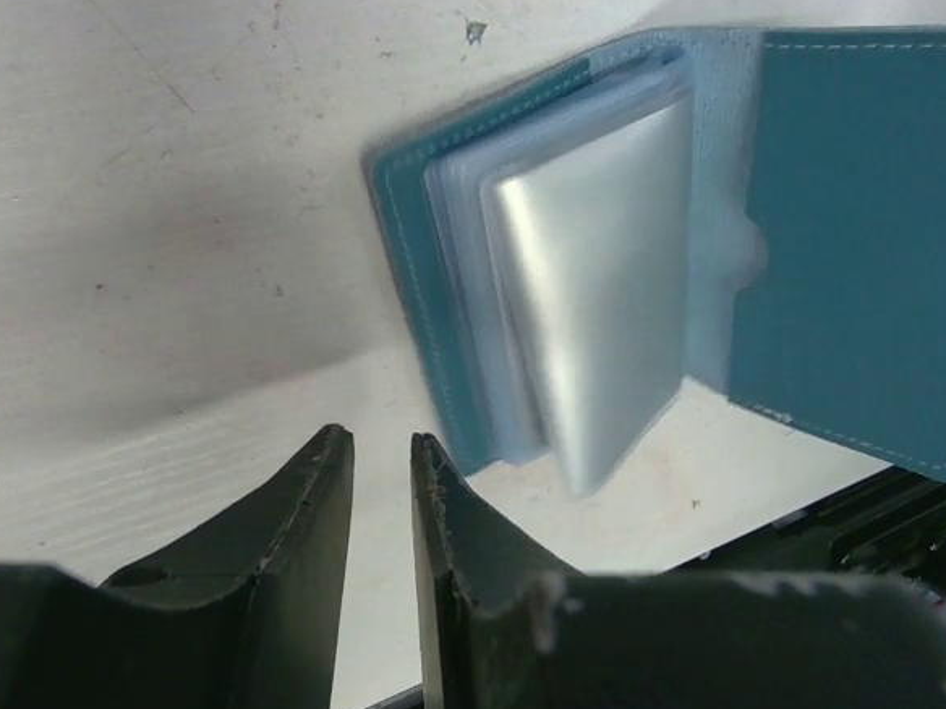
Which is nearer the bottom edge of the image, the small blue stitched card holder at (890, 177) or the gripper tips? The gripper tips.
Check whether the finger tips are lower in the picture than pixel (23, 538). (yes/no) No.
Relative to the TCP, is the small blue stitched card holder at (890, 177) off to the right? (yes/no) Yes.
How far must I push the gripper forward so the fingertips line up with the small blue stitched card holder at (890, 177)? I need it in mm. 48
